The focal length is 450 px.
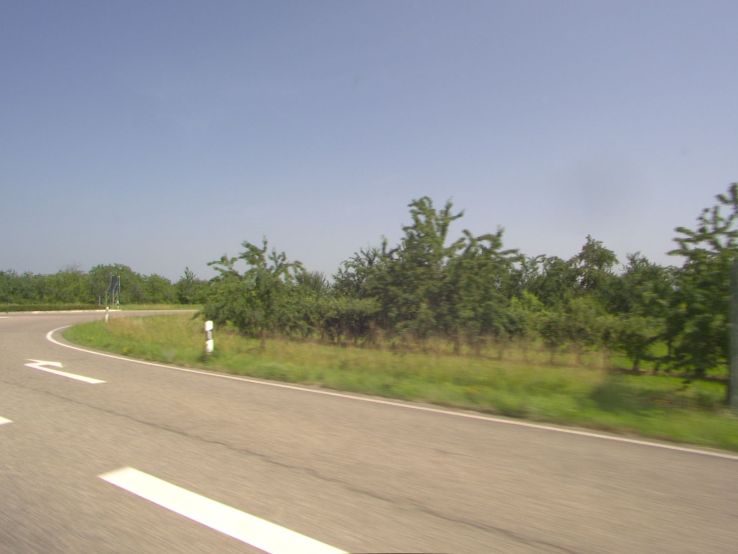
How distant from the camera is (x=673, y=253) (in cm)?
1354

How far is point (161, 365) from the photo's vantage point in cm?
1089

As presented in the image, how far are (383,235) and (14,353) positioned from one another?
11.7 meters

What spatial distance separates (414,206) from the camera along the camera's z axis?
57.8ft

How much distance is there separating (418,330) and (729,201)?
10.4 meters

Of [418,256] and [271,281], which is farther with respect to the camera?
[271,281]

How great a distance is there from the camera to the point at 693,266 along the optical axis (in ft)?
47.4

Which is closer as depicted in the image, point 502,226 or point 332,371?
point 332,371

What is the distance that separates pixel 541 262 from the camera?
3346 centimetres

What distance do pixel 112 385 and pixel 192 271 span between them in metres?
64.9

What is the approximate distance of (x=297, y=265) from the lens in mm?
22018

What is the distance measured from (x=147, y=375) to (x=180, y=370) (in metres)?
0.95

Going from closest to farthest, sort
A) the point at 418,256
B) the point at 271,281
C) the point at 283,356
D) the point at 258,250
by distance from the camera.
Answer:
the point at 283,356 < the point at 418,256 < the point at 271,281 < the point at 258,250

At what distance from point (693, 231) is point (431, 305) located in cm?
940

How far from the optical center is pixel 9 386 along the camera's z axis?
26.3ft

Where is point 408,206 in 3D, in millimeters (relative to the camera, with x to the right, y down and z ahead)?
(1591, -2667, 17798)

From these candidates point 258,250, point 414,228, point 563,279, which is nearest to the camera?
point 414,228

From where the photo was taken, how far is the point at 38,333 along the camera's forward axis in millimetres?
19675

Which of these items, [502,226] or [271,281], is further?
[271,281]

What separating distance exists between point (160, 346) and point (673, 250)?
55.4 ft

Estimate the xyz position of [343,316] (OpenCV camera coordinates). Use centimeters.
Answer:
(-149, 228, 2695)

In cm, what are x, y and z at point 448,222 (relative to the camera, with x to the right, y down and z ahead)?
(327, -214, 1842)

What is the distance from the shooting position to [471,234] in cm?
1562
